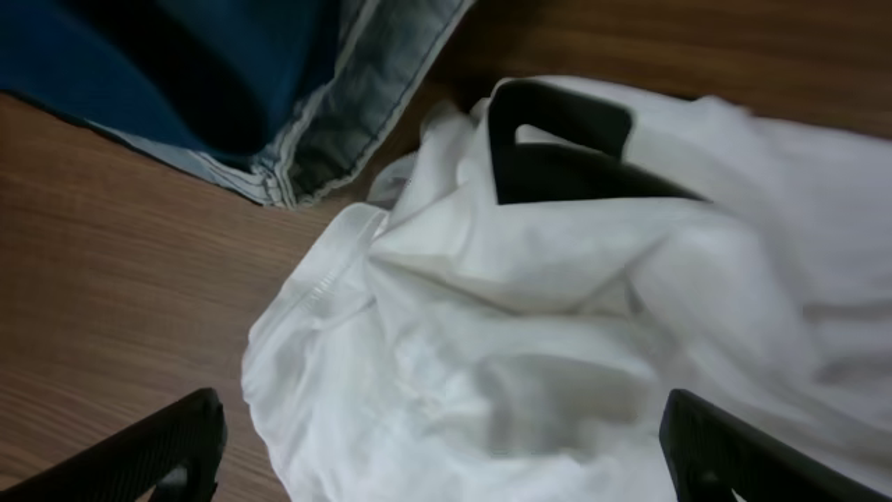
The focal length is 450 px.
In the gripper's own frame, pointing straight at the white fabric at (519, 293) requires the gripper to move down.
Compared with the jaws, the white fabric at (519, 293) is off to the right.
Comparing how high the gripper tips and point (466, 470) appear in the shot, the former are higher.
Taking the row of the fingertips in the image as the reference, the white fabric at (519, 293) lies above it.
